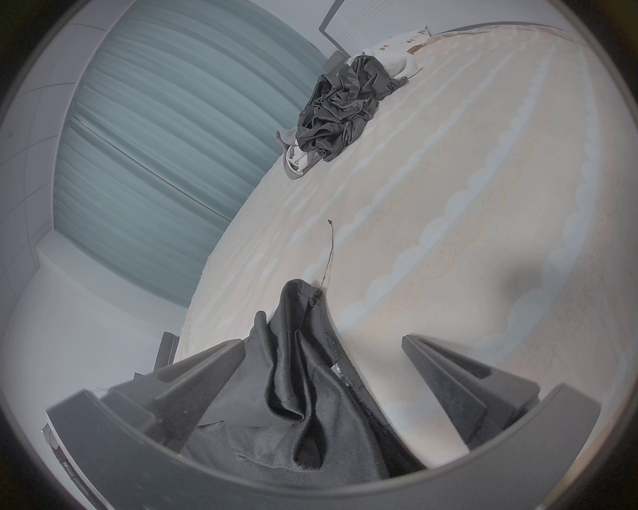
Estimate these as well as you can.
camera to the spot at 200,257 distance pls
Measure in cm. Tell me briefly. Approximately 173.5 cm.
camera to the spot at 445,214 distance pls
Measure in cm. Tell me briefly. Approximately 10.5 cm.
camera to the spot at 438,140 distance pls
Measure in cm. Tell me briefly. Approximately 13.5 cm.
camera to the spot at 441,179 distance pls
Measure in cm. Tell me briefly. Approximately 11.8 cm.
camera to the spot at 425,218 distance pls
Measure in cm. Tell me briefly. Approximately 11.7 cm.
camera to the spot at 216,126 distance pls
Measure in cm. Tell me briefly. Approximately 108.0 cm.
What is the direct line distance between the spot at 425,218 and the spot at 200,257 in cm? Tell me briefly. Best guess: 215.9 cm.
